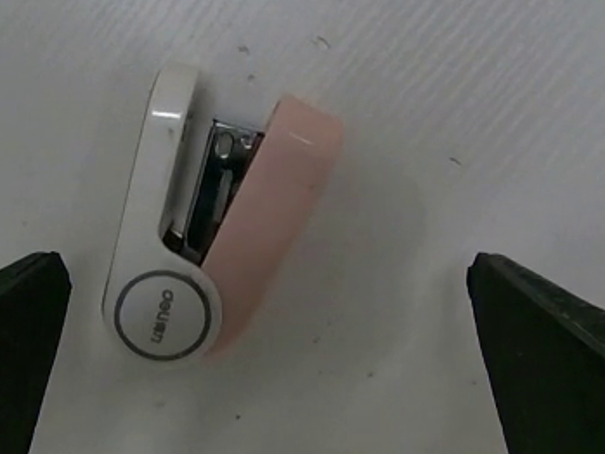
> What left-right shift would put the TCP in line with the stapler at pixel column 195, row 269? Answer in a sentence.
The left/right displacement of the stapler at pixel column 195, row 269 relative to the tool tip is 1.6 centimeters left.
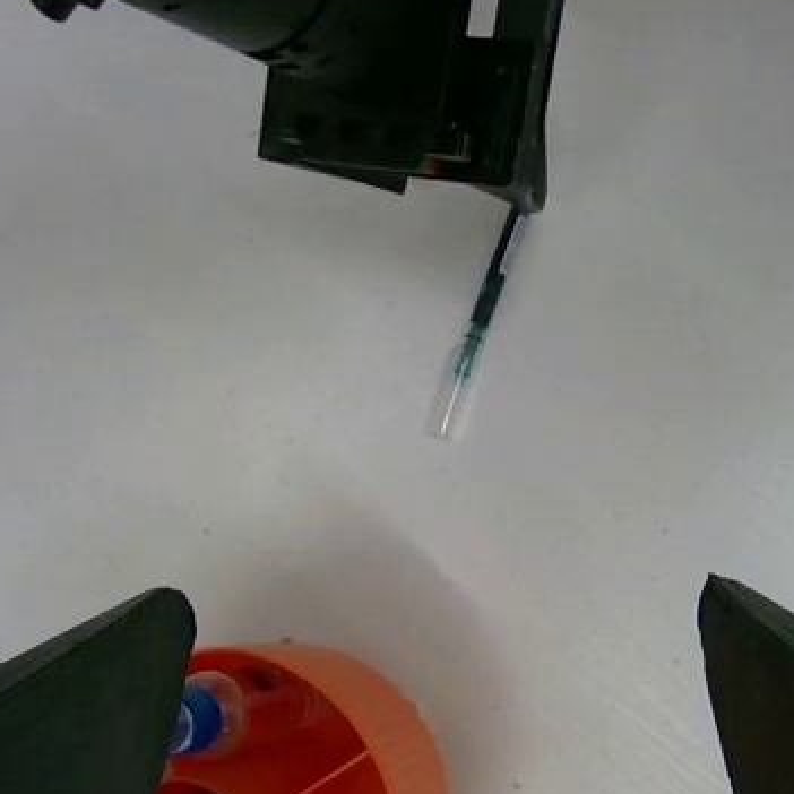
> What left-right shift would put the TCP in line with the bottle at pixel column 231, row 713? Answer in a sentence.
The left/right displacement of the bottle at pixel column 231, row 713 relative to the tool tip is 8.0 centimeters left.
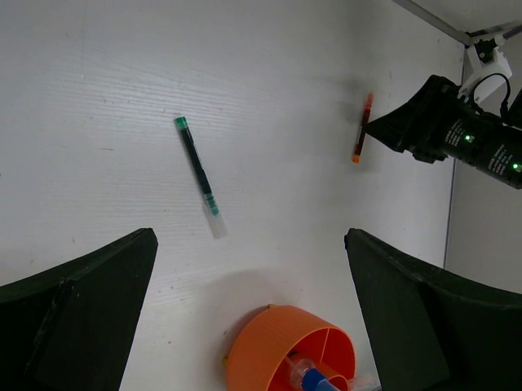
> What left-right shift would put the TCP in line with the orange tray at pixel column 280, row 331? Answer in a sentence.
The left/right displacement of the orange tray at pixel column 280, row 331 relative to the tool tip is 2.5 centimeters right.
